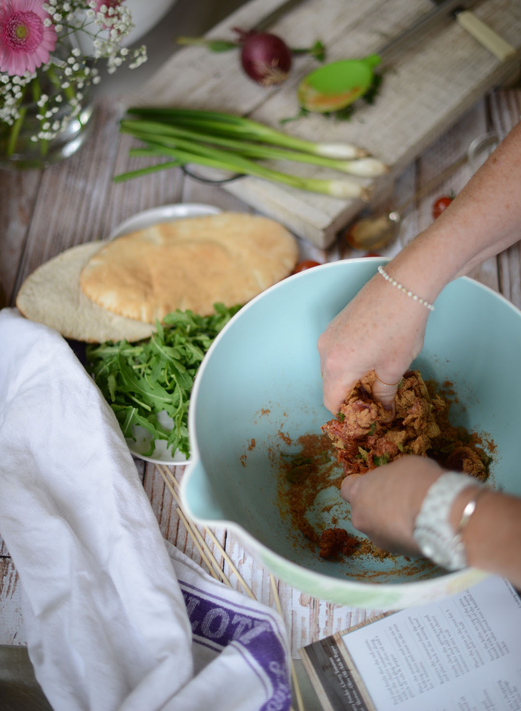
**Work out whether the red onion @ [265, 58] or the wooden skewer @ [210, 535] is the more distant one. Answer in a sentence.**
I'd go with the red onion.

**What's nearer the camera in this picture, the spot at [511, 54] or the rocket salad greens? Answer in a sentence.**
I'd say the rocket salad greens.

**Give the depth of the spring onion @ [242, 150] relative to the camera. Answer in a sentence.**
Its depth is about 996 millimeters.

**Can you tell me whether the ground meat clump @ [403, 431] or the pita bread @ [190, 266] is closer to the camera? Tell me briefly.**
Should be the ground meat clump.

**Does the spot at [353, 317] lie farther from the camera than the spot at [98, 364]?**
No

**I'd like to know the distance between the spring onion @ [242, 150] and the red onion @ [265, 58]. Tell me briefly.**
112 millimeters

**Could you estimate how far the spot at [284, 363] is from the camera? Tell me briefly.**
822 millimeters.

